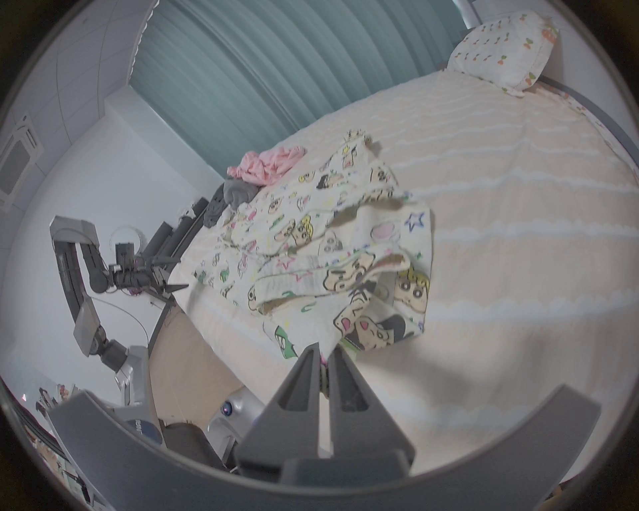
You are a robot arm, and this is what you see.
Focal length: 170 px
Compare the depth of pixel (409, 130) and pixel (313, 109); which is closer to the camera?
Answer: pixel (409, 130)
Compare the depth of pixel (458, 273) and pixel (281, 244); which is closer to the camera?
Answer: pixel (458, 273)
Compare the depth of pixel (185, 342) and pixel (453, 121); which is closer to the camera?
Answer: pixel (453, 121)
Estimate the distance from the camera to pixel (264, 352). (Unit: centimeters)
Answer: around 18.9 centimetres
